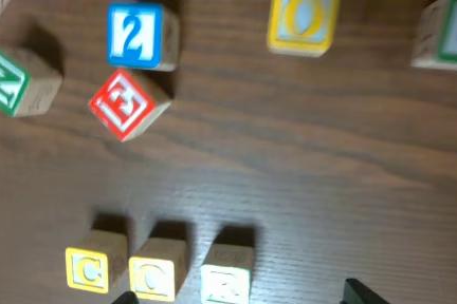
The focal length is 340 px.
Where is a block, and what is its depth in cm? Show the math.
Position in the image: (142, 21)
Edge pixels: (108, 34), (178, 37)
Apparent size = sqrt((178 - 108)^2 + (37 - 34)^2) = 70 px
Actual size ≈ 3.8 cm
Distance from the camera = focal length * actual size / apparent size = 340 * 3.8 / 70 = 18.5 cm
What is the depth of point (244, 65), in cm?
20.3
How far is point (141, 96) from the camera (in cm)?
18.6
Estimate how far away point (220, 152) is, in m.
0.22
